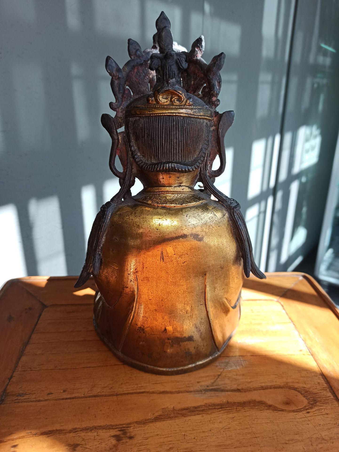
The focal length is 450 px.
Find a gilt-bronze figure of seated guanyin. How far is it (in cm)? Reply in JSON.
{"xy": [170, 219], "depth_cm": 38.6}
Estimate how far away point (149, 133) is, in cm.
39.2
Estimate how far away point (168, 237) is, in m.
0.38
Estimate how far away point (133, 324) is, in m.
0.41
